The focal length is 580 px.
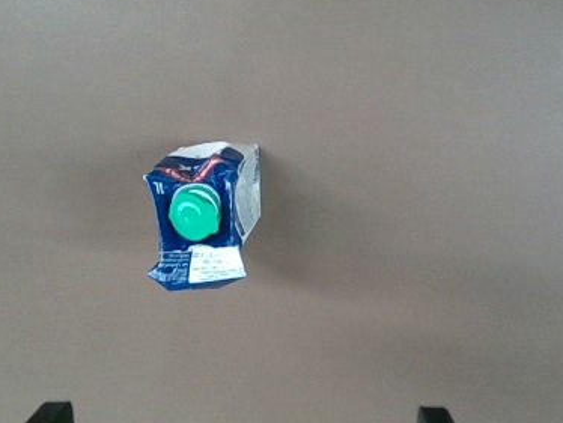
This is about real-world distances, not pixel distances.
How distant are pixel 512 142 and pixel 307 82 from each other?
0.20 meters

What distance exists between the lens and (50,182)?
0.56 metres

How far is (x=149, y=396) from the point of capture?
595 mm

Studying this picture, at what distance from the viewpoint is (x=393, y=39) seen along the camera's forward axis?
0.52 meters

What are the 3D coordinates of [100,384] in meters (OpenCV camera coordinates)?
(-0.184, 0.176, 0.594)

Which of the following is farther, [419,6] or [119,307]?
[119,307]

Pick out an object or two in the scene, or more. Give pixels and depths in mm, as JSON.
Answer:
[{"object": "milk", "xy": [199, 222], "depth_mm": 358}]

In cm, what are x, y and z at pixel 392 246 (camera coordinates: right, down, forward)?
(10.6, 3.3, 55.9)

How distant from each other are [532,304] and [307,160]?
0.862ft

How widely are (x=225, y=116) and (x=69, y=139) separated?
0.15m

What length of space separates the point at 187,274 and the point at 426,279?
0.28m

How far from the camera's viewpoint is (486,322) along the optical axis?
0.57 m

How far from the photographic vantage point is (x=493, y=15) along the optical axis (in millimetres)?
517

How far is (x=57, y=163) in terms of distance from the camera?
55.2 centimetres

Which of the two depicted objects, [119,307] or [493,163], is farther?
[119,307]

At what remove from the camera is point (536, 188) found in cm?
54.5

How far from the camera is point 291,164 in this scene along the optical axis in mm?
547
